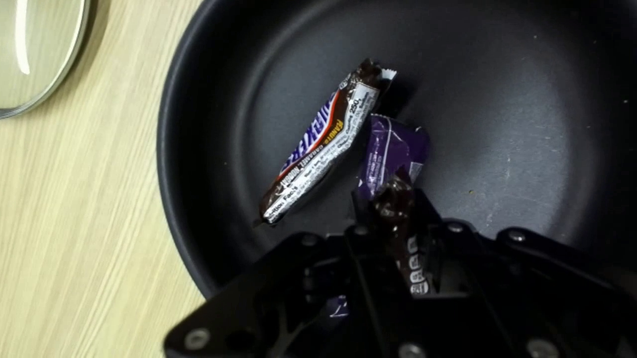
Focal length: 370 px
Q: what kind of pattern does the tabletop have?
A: it has a light wood grain pattern with fine streaks.
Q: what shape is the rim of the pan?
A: the rim is round and curved, like a circle.
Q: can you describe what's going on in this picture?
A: a black gripper is reaching into a dark pan that has some wrapped candy bars in it. the pan sits on a light wooden surface, and the edge of something clear and glassy shows in the top left corner.
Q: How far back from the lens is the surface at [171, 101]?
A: 22.5 centimetres
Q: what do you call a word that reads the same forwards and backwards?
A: a palindrome
